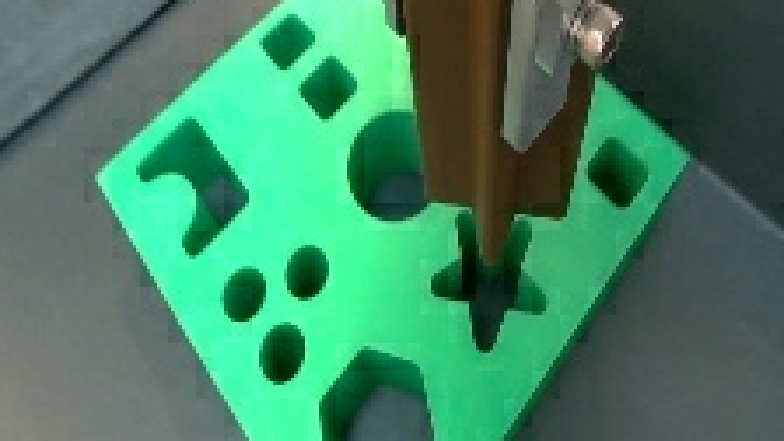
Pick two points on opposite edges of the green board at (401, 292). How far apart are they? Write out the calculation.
True size: about 23.9 cm
Edge pixels: (158, 117), (538, 391)
Size in the image = sqrt((538 - 158)^2 + (391 - 117)^2) = 468 px
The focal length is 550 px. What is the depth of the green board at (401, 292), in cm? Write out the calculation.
Depth = focal length * true size / size in the image = 550 * 23.9 / 468 = 28.1 cm
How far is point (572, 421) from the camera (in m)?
0.29
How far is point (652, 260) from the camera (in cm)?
32.2
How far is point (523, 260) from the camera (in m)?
0.30
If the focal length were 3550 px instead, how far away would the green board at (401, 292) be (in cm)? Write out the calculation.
Depth = focal length * true size / size in the image = 3550 * 23.9 / 468 = 181.3 cm
